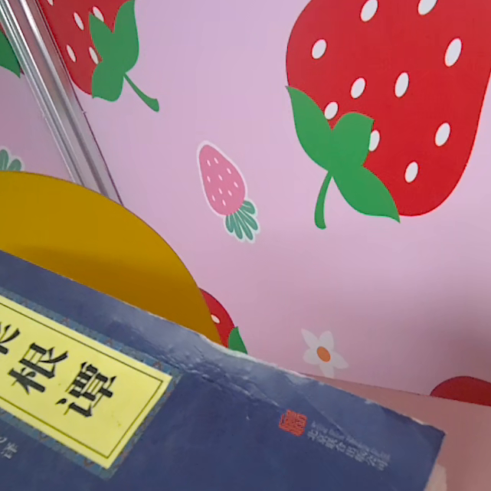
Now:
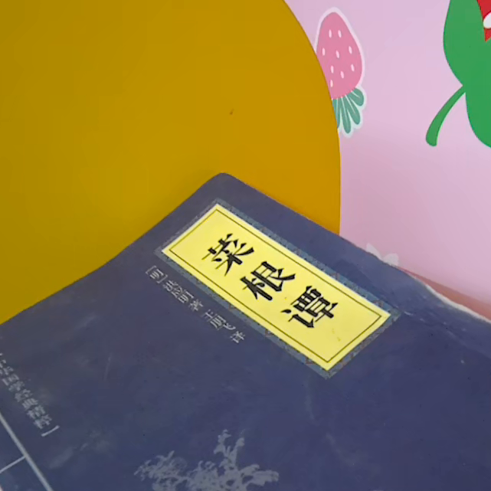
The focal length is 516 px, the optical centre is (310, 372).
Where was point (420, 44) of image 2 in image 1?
[283, 148]
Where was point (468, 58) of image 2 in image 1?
[323, 147]
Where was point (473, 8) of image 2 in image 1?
[312, 107]
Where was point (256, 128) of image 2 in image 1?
hidden
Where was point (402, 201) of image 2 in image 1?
[316, 283]
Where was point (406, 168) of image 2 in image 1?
[307, 255]
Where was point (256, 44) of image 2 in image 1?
[72, 230]
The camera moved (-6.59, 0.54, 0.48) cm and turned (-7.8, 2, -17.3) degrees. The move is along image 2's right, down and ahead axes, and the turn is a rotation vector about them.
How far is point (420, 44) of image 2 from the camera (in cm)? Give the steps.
Same point in image 1: (283, 148)
Lens distortion: small, but non-square pixels can throw off triangulation
Depth by eye ≈ 42.7 cm
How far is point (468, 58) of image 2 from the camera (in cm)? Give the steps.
Same point in image 1: (323, 147)
Lens distortion: small, but non-square pixels can throw off triangulation
Depth by eye ≈ 40.2 cm
